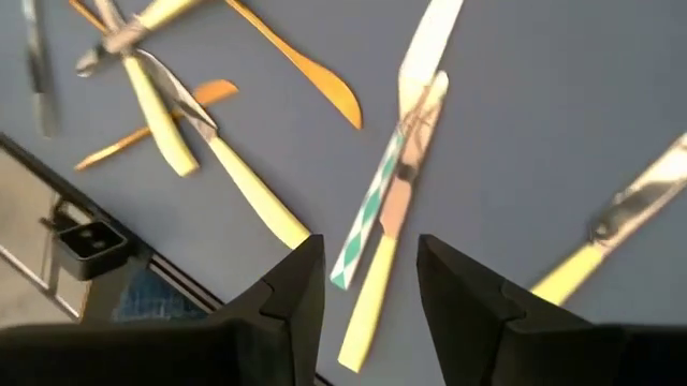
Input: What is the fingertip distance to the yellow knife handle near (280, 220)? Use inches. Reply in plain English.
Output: Something like 6.3 inches.
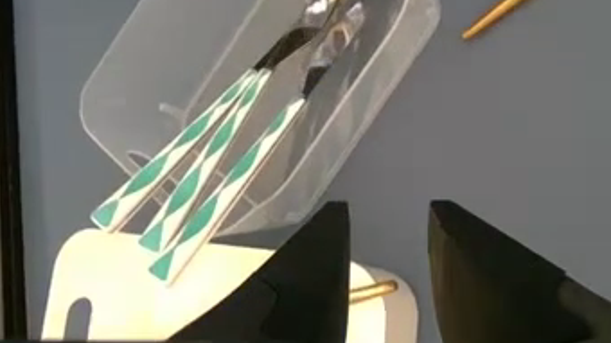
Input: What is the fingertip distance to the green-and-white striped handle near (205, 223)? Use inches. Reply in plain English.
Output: Something like 7.4 inches.
